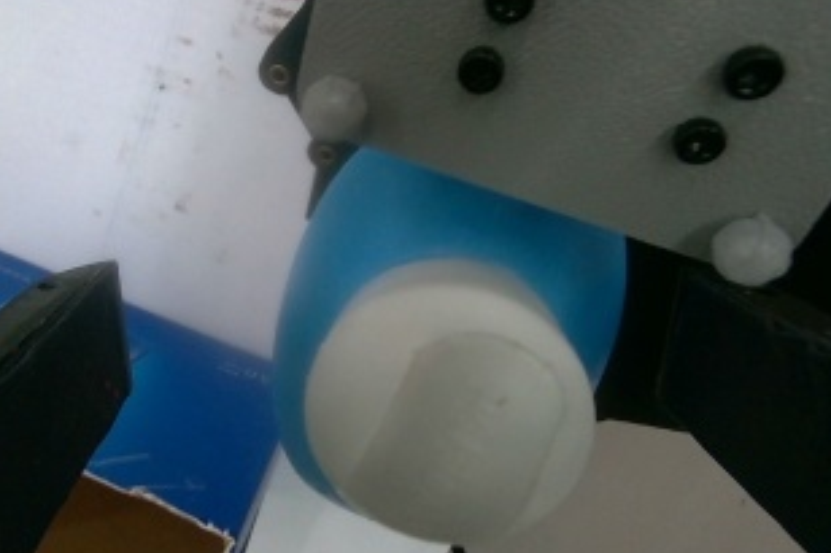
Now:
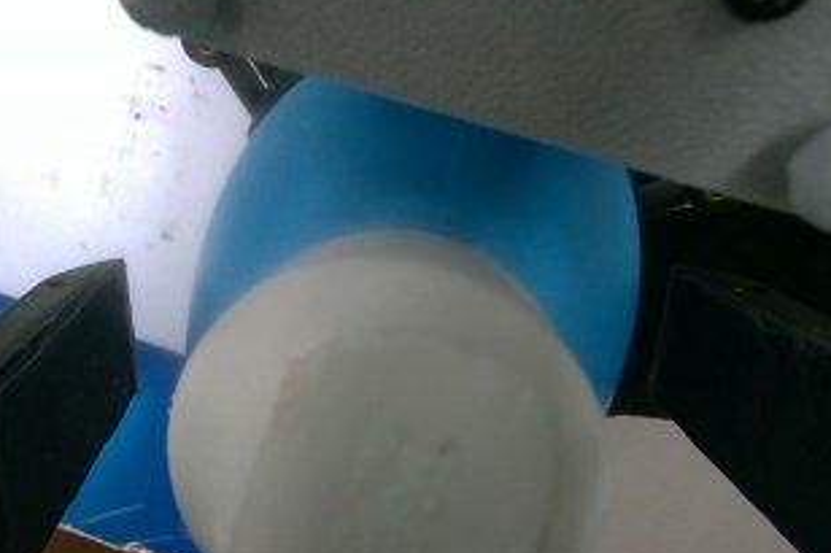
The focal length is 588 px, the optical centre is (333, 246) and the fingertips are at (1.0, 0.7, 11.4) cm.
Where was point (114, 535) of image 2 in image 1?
[122, 479]
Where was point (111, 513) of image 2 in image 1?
[120, 459]
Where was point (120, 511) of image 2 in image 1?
[127, 458]
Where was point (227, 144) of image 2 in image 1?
[249, 121]
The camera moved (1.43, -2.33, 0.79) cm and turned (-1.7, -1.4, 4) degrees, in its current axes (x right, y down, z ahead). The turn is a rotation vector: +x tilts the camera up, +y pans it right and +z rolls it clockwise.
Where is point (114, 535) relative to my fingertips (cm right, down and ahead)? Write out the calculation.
Match in image 1: (122, 479)
Lens distortion: small
With the camera's turn undone = (122, 479) rotated by (1.7, 1.4, -4) degrees = (156, 471)
Parallax in y = 471 − 535 = -64 px
Pixels from centre = 471 − 246 = 225 px
Depth = (focal length × move down − pixels from centre × move ahead) / parallax = (588 × (-2.33) − 225 × 0.79) / (-64) = (-1370.04 − 177.75) / (-64) = -1547.79 / (-64) = 24.2 cm
Right of the camera = (x − centre x) × depth / focal length = (114 − 333) × 24.2 / 588 = -9.0 cm
Down from the camera = (y − centre y) × depth / focal length = (535 − 246) × 24.2 / 588 = 11.9 cm
From the fingertips = (right, down, depth) − fingertips = (-9.0, 11.9, 24.2) − (1.0, 0.7, 11.4) = (-10.0, 11.2, 12.8) cm
Between the fingers? no
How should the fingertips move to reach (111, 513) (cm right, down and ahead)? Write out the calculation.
Match in image 1: (120, 459)
Lens distortion: small
With the camera's turn undone = (120, 459) rotated by (1.7, 1.4, -4) degrees = (153, 451)
Parallax in y = 451 − 513 = -62 px
Pixels from centre = 451 − 246 = 205 px
Depth = (focal length × move down − pixels from centre × move ahead) / parallax = (588 × (-2.33) − 205 × 0.79) / (-62) = (-1370.04 − 161.95) / (-62) = -1531.99 / (-62) = 24.7 cm
Right of the camera ≈ -9.4 cm
Down from the camera ≈ 11.4 cm
From the fingertips = (right, down, depth) − fingertips = (-9.4, 11.4, 24.7) − (1.0, 0.7, 11.4) = (-10.4, 10.7, 13.3) cm
Between the fingers? no
